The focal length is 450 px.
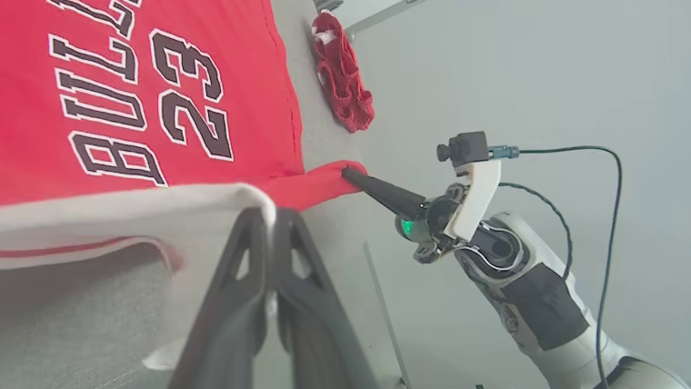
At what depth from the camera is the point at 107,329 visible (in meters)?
0.234

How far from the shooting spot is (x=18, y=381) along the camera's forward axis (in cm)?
18.4

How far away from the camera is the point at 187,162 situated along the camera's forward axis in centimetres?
27.2

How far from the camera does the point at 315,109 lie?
0.532 meters

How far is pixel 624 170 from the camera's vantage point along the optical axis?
1.094 meters

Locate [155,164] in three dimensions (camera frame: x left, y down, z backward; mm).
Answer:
(109, -17, -243)

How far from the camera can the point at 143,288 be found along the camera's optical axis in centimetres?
26.2

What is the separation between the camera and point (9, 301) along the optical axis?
188mm

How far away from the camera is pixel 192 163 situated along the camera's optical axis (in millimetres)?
276

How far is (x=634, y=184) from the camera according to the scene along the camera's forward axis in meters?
1.092
